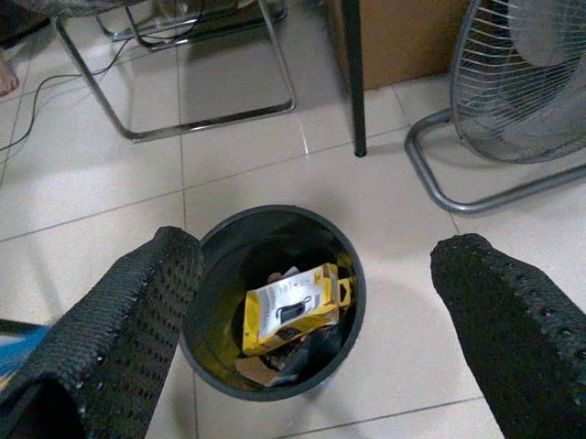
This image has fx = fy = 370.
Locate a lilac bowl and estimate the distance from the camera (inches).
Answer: not in view
Can you see a yellow box?
Answer: yes
